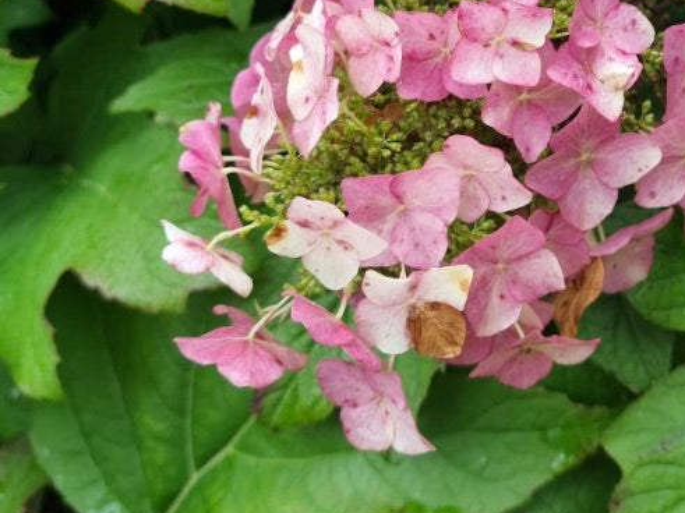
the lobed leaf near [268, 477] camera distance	57 cm
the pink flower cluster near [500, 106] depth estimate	45 cm
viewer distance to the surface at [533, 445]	54 cm
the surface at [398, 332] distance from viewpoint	45 cm
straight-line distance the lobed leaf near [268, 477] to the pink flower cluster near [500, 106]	17 cm
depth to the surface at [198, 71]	57 cm
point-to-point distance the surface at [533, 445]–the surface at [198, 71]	14 cm
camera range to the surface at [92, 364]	60 cm
